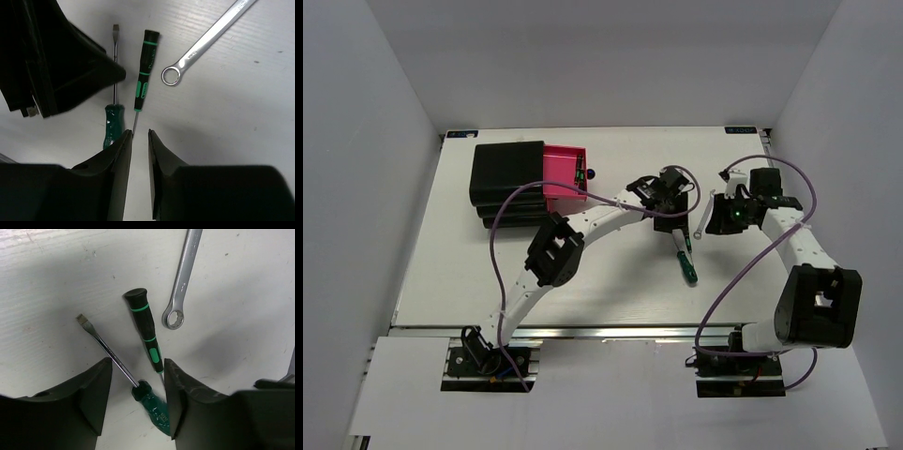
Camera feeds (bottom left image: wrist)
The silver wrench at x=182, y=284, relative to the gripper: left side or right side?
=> Right.
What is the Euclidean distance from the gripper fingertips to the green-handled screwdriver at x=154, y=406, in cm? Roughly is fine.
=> 8 centimetres.
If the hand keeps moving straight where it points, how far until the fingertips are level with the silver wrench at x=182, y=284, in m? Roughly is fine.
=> 0.07 metres.
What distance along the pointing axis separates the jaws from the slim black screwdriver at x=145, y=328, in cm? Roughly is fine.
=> 3 centimetres.
